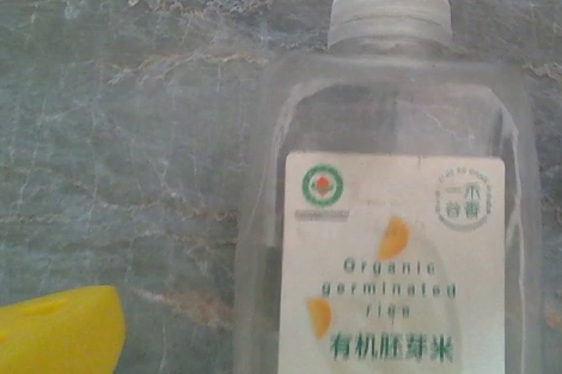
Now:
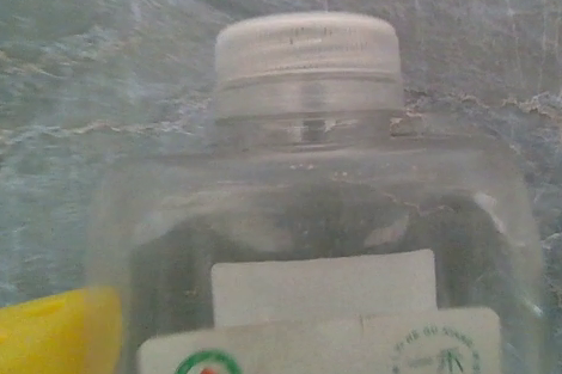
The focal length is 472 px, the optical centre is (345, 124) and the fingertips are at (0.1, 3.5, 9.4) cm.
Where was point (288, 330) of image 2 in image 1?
[374, 159]
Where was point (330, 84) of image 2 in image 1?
[408, 20]
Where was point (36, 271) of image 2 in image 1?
[183, 153]
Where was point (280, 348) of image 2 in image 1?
[368, 170]
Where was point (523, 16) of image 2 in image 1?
[539, 8]
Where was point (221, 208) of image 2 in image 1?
[340, 83]
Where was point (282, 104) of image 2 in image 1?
[379, 30]
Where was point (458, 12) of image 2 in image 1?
[493, 1]
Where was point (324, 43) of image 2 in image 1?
out of view
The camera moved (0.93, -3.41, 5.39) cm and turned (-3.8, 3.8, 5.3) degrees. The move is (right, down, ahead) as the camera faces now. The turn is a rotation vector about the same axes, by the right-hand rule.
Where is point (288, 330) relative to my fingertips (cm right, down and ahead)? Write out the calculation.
Same point in image 1: (374, 159)
Lens distortion: small
With the camera's turn undone = (374, 159) rotated by (3.8, -3.8, -5.3) degrees = (344, 126)
Disparity in y = 126 - 330 = -204 px
Pixels from centre = 126 - 124 = 2 px
Depth = (focal length * move down - pixels from centre * move ahead) / disparity = (472 * (-3.41) - 2 * 5.39) / (-204) = (-1609.52 - 10.78) / (-204) = -1620.3 / (-204) = 7.9 cm
Right of the camera = (x - centre x) * depth / focal length = (288 - 345) * 7.9 / 472 = -1.0 cm
Down from the camera = (y - centre y) * depth / focal length = (330 - 124) * 7.9 / 472 = 3.4 cm
Offset = (right, down, depth) - fingertips = (-1.0, 3.4, 7.9) - (0.1, 3.5, 9.4) = (-1.1, -0.1, -1.5) cm
Would the fingertips close on that exact spot? yes
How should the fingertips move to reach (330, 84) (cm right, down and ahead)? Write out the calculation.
Same point in image 1: (408, 20)
Lens distortion: small
With the camera's turn undone = (408, 20) rotated by (3.8, -3.8, -5.3) degrees = (366, -17)
Disparity in y = -17 - 84 = -101 px
Pixels from centre = -17 - 124 = -141 px
Depth = (focal length * move down - pixels from centre * move ahead) / disparity = (472 * (-3.41) - (-141) * 5.39) / (-101) = (-1609.52 - (-759.99)) / (-101) = -849.53 / (-101) = 8.4 cm
Right of the camera = (x - centre x) * depth / focal length = (330 - 345) * 8.4 / 472 = -0.3 cm
Down from the camera = (y - centre y) * depth / focal length = (84 - 124) * 8.4 / 472 = -0.7 cm
Offset = (right, down, depth) - fingertips = (-0.3, -0.7, 8.4) - (0.1, 3.5, 9.4) = (-0.4, -4.2, -1.0) cm
Would the fingertips close on that exact spot? no
